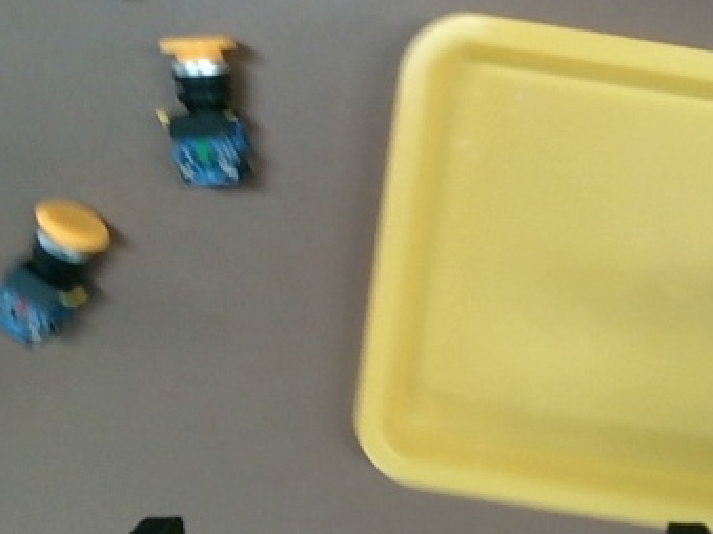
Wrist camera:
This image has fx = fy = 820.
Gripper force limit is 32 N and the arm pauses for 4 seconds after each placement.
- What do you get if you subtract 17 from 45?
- 28
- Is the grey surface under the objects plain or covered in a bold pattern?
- Plain
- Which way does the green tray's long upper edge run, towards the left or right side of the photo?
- The tray is yellow, not green; its upper edge runs to the right.
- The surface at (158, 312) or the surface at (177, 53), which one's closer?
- The surface at (177, 53) is closest.
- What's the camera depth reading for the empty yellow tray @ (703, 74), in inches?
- It's about 15.7 inches away.
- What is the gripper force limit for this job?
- The gripper force limit is 32 N.
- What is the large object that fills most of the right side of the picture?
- A shallow tray with rounded corners
